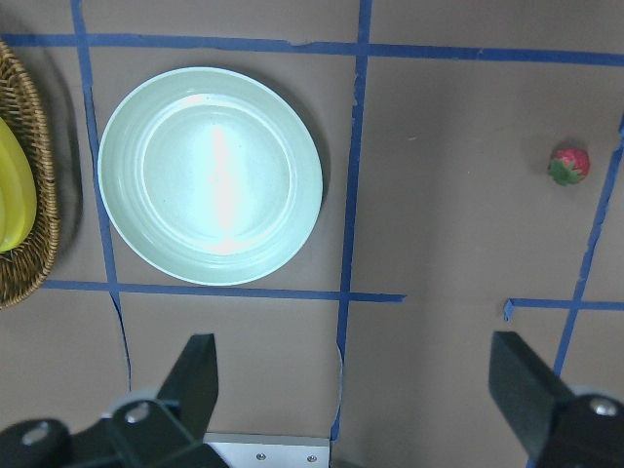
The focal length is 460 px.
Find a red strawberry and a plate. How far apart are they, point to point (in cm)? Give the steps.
Red strawberry: at (568, 168), depth ≈ 39.0 cm
Plate: at (211, 180), depth ≈ 42.0 cm
Difference across the image ≈ 31.4 cm
Depth difference = 42.0 - 39.0 = 3.0 cm
Straight-line distance = √(difference across the image² + depth difference²) = √(31.4² + 3.0²) = 31.5 cm
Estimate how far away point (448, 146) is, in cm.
41.2
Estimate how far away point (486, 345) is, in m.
0.49
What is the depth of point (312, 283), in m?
0.46
